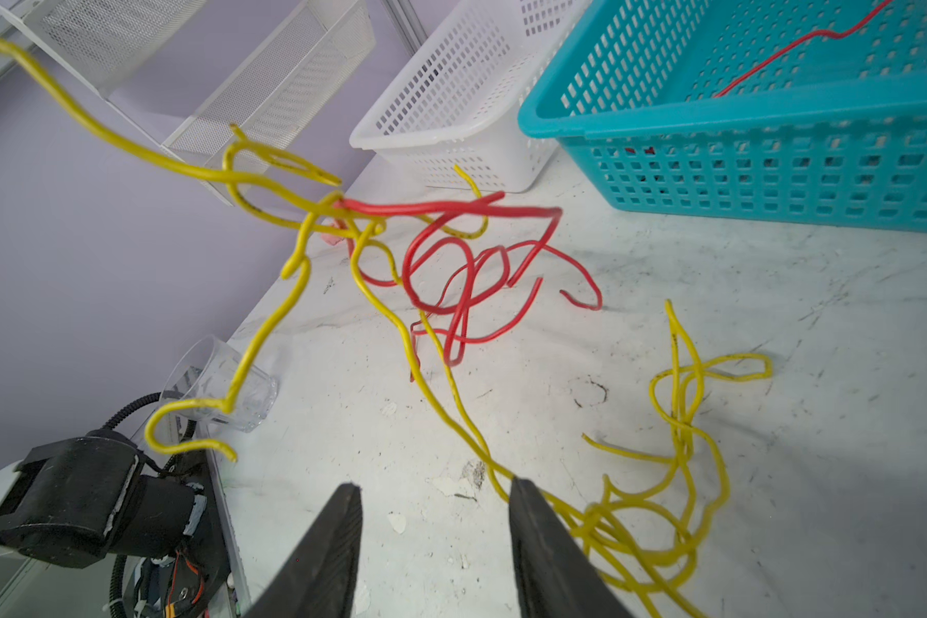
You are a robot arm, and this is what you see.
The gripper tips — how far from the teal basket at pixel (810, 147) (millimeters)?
It's 214 millimeters.
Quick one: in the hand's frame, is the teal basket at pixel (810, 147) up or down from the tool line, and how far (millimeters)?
Move 75 millimeters up.
